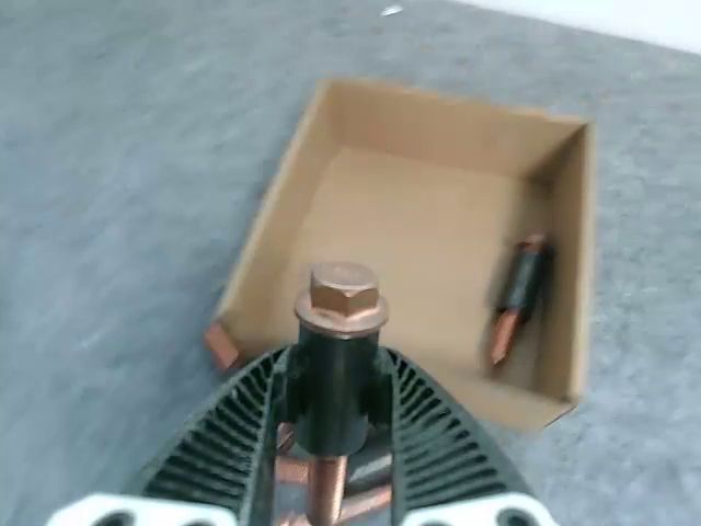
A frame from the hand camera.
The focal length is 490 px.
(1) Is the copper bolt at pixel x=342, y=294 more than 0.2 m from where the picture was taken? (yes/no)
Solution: no
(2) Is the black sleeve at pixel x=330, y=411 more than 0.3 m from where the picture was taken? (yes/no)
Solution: no
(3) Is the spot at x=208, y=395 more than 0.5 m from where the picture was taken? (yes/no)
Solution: no
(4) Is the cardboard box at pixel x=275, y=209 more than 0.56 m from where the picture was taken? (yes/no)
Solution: no
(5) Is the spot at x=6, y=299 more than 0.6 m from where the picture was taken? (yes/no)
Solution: no
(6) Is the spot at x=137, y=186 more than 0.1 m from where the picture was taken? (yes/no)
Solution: yes
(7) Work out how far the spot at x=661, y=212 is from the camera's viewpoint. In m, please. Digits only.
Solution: 0.293
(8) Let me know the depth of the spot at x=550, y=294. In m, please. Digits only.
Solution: 0.250
